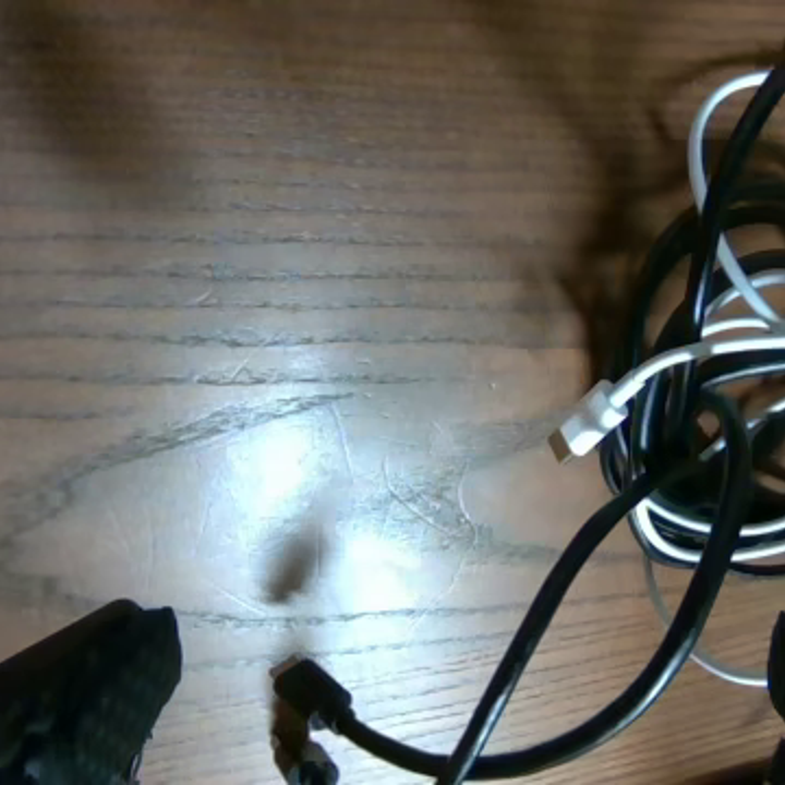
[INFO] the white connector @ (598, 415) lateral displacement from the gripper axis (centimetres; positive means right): 3.1
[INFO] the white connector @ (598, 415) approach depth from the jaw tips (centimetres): 8.8
